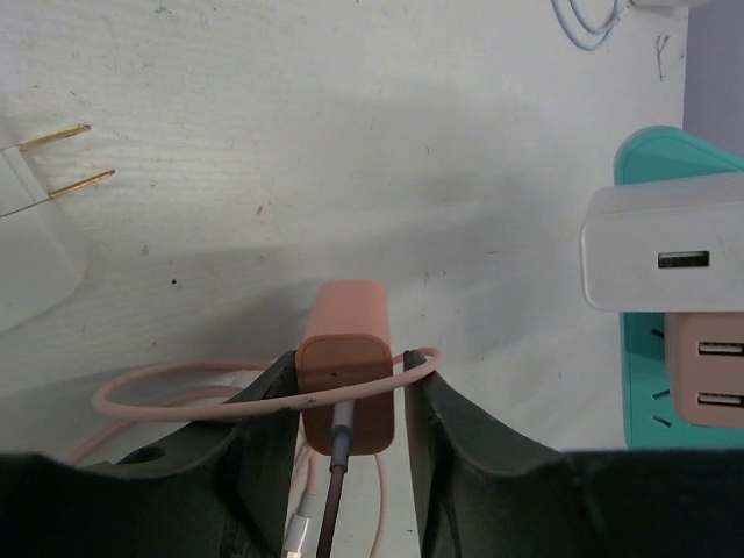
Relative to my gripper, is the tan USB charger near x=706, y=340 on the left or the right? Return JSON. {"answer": "right"}
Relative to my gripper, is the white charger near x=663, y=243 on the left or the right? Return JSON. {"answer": "right"}
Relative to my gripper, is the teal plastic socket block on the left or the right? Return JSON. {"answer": "right"}
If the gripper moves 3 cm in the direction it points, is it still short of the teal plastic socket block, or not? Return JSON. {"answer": true}
